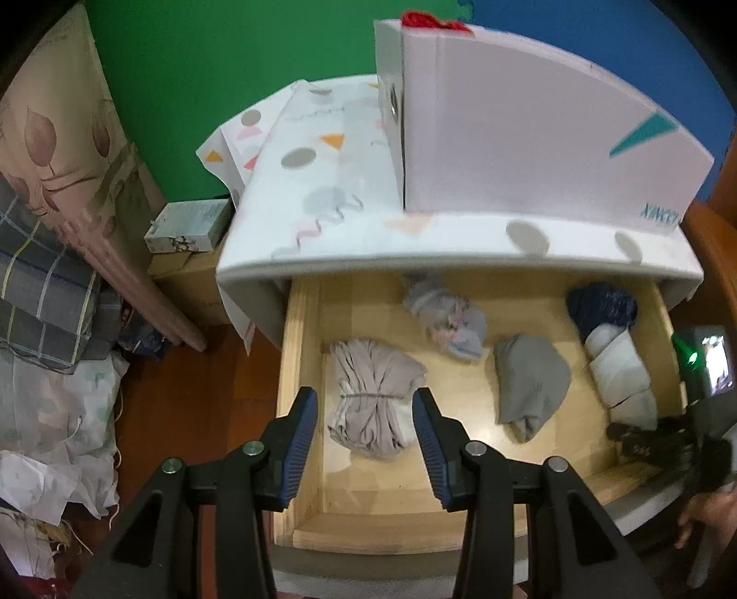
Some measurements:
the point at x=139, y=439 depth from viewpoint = 540 millimetres
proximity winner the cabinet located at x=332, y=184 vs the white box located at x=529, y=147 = the white box
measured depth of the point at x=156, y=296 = 427 millimetres
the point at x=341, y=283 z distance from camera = 315 millimetres
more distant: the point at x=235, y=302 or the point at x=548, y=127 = the point at x=235, y=302
